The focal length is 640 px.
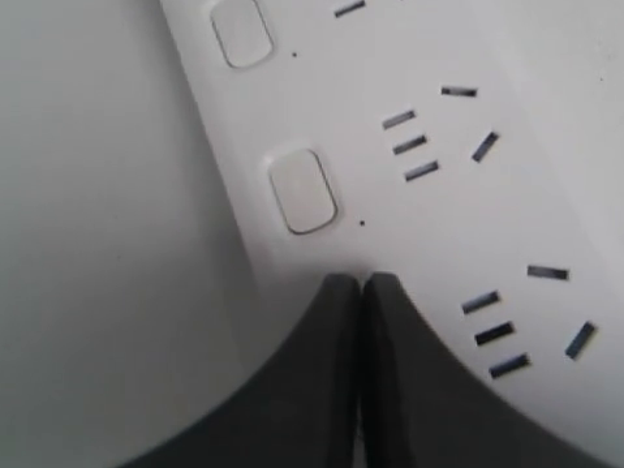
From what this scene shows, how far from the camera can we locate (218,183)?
14.5 centimetres

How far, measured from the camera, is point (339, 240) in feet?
0.408

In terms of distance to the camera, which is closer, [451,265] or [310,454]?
[310,454]

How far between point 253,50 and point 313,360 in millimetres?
72

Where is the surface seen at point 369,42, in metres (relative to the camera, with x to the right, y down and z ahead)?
(0.012, -0.039, 0.128)

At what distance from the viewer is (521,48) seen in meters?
0.136

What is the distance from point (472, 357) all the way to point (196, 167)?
0.238 feet

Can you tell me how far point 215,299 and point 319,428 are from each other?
0.249 feet

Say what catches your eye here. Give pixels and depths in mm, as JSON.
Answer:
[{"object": "switch", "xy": [302, 190], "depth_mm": 127}]

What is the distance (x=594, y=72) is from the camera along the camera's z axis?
132 millimetres

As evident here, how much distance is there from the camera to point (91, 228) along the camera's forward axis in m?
0.149

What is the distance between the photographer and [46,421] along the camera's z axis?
14.6 cm

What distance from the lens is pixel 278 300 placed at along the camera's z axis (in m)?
0.126

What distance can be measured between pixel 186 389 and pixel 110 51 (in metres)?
0.079

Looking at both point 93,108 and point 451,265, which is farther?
point 93,108

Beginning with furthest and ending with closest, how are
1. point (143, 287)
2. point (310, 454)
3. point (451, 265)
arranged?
point (143, 287), point (451, 265), point (310, 454)

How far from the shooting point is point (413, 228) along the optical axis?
4.77 inches

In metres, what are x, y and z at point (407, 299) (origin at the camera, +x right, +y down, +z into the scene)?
(0.016, 0.011, 0.107)
